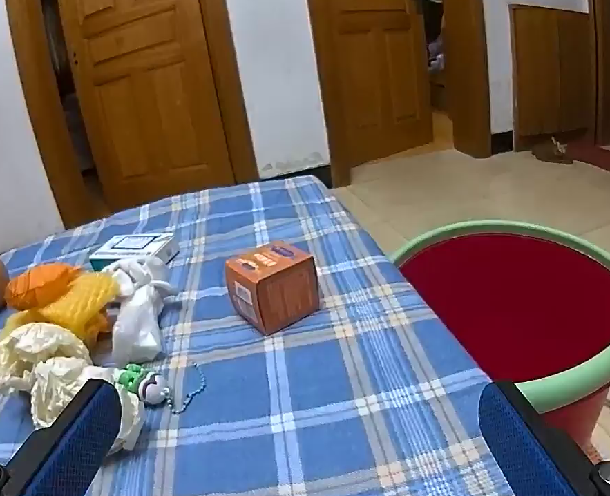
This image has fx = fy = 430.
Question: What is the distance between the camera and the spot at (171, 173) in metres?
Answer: I'd say 2.18 metres.

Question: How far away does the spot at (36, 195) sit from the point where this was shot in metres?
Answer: The camera is 1.74 metres from the spot at (36, 195).

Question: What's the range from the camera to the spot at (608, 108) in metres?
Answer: 2.23 metres from the camera.

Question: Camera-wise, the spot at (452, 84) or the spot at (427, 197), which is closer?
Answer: The spot at (427, 197) is nearer.

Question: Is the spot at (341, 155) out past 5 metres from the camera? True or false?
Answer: False.

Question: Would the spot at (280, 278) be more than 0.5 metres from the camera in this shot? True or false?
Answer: False.

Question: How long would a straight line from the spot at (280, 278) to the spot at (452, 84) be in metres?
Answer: My estimate is 2.49 metres.

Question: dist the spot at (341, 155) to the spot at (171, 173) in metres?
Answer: I'd say 0.90 metres.

